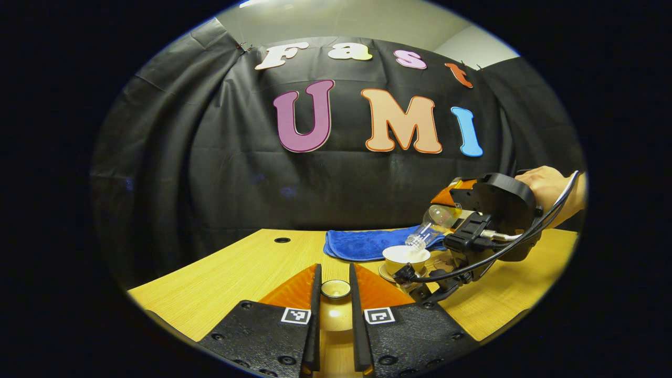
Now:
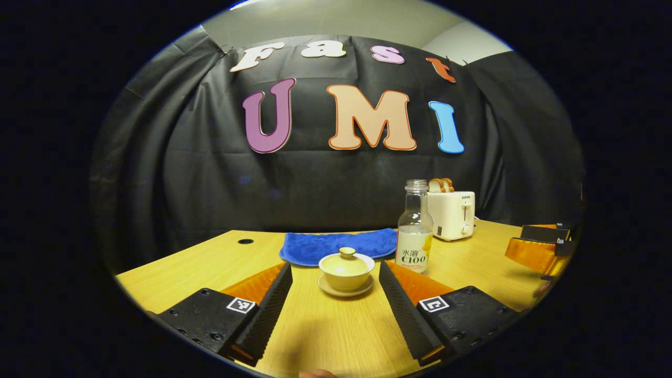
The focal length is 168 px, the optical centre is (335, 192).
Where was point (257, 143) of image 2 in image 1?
[291, 142]
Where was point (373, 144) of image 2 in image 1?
[405, 146]
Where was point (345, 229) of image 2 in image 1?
[381, 227]
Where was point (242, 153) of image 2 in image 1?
[274, 151]
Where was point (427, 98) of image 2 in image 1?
[450, 104]
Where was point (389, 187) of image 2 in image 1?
[419, 187]
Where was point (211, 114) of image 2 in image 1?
[239, 111]
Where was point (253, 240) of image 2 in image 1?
[290, 238]
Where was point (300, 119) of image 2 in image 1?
[336, 121]
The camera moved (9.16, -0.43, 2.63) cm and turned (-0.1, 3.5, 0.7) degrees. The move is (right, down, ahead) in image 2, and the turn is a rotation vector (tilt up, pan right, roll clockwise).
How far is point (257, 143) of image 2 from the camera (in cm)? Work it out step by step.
Same point in image 1: (291, 142)
Lens distortion: too large to triangulate
Depth ≈ 57.0 cm
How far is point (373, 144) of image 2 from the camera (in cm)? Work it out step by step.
Same point in image 1: (405, 146)
Lens distortion: too large to triangulate
Depth ≈ 57.1 cm
